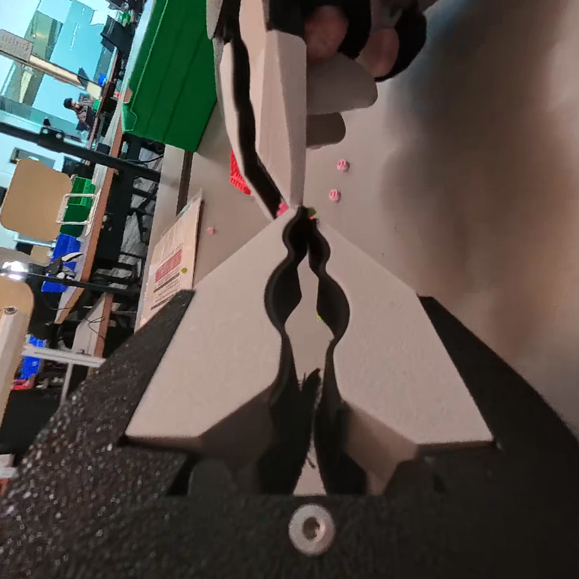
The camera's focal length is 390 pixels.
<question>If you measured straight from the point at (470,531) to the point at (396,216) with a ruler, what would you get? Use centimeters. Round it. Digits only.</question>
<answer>18</answer>
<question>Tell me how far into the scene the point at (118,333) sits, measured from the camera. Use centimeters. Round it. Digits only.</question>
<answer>173</answer>
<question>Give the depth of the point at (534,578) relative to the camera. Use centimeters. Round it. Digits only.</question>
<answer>5</answer>
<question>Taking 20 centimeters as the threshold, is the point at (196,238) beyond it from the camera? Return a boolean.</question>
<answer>true</answer>
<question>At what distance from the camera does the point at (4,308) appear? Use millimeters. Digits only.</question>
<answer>488</answer>
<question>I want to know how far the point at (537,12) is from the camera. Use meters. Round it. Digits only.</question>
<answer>0.16</answer>
